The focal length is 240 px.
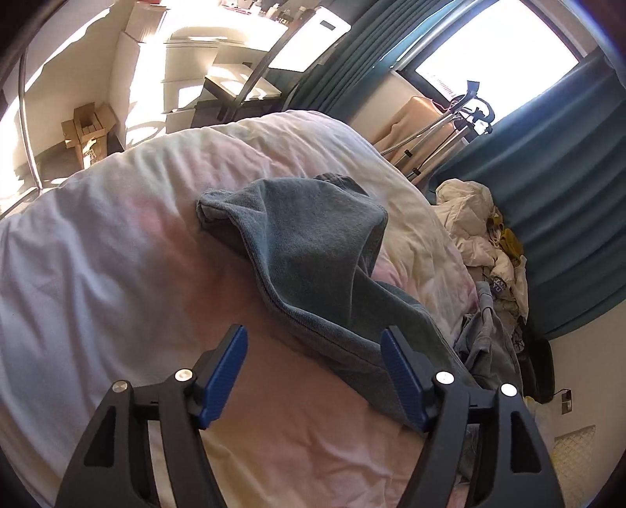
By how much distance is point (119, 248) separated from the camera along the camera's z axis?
15.0 cm

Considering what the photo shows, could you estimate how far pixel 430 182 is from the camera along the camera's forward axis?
1286mm

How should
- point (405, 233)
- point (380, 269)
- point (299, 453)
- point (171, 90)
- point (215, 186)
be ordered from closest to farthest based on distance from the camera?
point (299, 453) < point (215, 186) < point (380, 269) < point (405, 233) < point (171, 90)

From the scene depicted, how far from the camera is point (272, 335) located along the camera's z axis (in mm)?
208

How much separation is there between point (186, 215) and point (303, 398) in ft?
0.66

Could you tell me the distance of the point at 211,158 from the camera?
0.24 m

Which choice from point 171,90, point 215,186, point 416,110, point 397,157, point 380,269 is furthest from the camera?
point 397,157

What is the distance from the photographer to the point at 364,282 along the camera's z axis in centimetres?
23.7

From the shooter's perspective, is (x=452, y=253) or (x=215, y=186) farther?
(x=452, y=253)

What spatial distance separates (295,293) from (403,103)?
146.5 centimetres

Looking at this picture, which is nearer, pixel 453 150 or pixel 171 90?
pixel 171 90

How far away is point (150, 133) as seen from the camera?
2.371ft

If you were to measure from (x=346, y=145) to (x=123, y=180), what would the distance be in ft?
1.26

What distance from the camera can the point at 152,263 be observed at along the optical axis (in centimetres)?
16.6

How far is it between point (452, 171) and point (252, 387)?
1494mm

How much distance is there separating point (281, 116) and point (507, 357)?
784mm

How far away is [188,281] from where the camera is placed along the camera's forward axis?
7.14 inches

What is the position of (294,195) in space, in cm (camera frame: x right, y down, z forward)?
(-1.7, -6.8, 22.4)

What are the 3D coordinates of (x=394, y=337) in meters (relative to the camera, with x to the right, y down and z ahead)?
(0.038, 0.032, 0.102)

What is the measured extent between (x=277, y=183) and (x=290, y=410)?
0.21 meters

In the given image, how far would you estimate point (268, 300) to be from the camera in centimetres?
15.3

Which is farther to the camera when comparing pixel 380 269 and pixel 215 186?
pixel 380 269

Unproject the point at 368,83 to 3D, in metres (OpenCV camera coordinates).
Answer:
(0.352, -1.134, 1.137)
